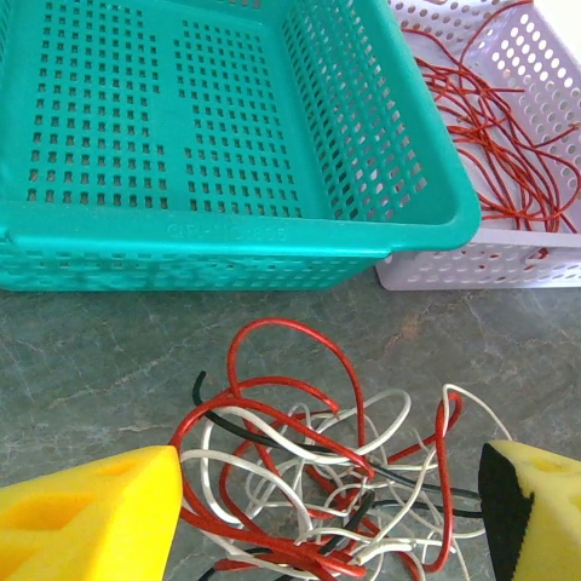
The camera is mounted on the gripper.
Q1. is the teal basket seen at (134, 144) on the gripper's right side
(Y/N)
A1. N

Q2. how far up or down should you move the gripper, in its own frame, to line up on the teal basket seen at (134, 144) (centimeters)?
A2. 2.3 cm up

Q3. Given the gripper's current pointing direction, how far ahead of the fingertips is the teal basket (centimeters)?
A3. About 25.1 cm

